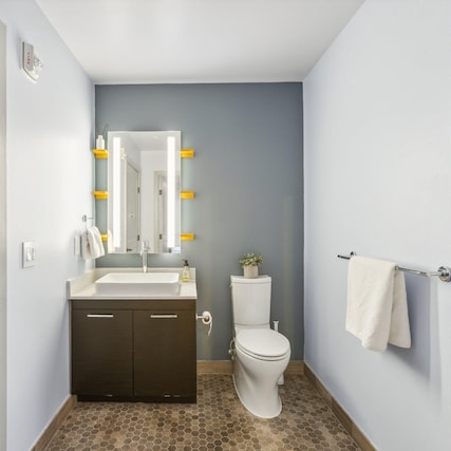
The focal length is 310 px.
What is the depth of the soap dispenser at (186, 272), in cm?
258.6
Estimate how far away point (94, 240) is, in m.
2.352
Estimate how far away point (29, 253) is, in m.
1.549
